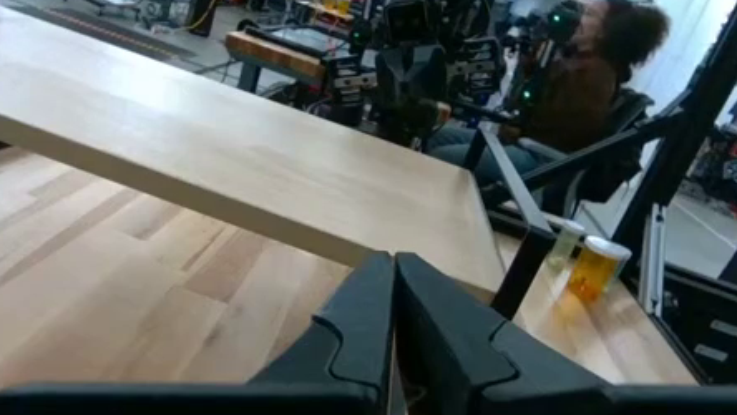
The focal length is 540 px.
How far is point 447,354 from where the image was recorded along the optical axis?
6.9 cm

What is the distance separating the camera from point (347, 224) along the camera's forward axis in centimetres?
24.1

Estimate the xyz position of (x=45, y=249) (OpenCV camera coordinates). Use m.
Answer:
(-0.245, 0.032, 0.399)

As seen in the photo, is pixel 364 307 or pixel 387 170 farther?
pixel 387 170

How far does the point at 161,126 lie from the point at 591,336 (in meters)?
0.479

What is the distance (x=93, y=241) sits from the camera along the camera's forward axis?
16.88 inches

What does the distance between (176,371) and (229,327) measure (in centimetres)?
6.1

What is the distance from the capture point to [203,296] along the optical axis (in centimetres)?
41.4

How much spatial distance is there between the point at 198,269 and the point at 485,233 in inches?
10.06

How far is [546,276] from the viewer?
678 mm

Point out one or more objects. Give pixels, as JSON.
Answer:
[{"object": "seated person", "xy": [598, 67]}]

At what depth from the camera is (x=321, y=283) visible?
0.489m

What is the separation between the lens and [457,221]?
29.8cm

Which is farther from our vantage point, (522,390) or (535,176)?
(535,176)

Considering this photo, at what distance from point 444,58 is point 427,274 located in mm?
518

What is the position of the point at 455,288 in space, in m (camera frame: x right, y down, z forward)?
(0.014, 0.013, 0.088)

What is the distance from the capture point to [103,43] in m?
0.395

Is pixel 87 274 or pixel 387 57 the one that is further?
pixel 387 57
